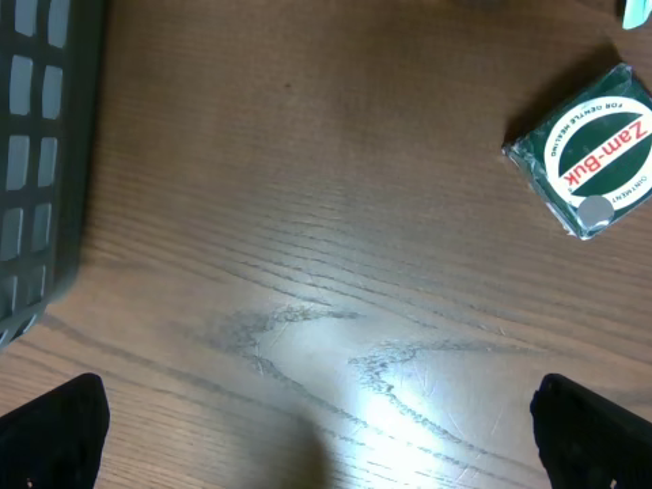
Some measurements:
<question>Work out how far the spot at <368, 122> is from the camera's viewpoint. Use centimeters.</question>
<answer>about 25.6 cm</answer>
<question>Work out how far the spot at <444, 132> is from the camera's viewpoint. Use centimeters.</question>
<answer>about 25.0 cm</answer>
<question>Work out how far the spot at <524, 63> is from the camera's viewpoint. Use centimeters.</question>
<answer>about 23.8 cm</answer>
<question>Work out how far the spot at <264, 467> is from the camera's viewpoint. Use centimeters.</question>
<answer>about 30.6 cm</answer>
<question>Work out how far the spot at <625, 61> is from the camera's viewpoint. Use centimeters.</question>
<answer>about 23.1 cm</answer>
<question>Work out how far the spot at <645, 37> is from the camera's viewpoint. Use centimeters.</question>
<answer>about 22.8 cm</answer>
